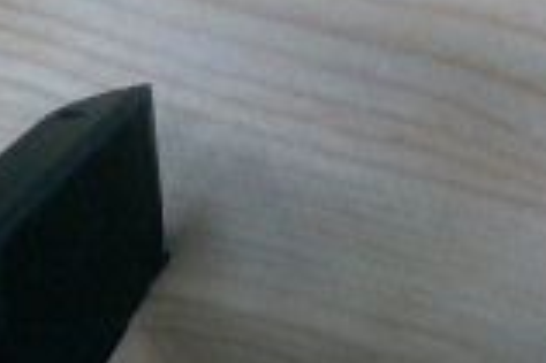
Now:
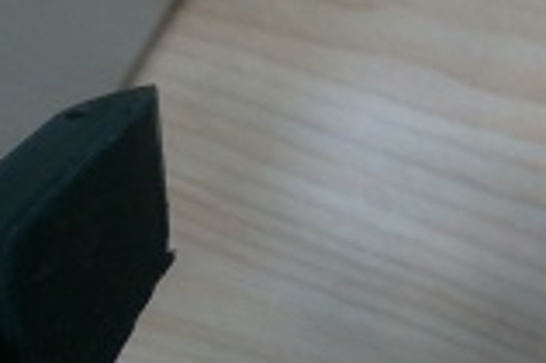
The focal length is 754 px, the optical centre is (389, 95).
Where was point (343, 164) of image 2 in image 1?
out of view
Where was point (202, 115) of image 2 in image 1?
out of view
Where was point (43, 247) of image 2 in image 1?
on the gripper
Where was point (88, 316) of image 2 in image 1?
on the gripper
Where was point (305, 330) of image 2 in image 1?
out of view
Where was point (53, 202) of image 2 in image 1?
on the gripper
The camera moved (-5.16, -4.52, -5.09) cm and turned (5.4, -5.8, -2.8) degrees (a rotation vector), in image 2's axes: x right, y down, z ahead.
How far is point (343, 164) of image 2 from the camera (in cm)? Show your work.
Match in image 1: out of view, so can't triangulate
Estimated depth ~ 19.3 cm
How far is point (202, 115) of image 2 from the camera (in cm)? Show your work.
Match in image 1: out of view, so can't triangulate
Estimated depth ~ 20.4 cm
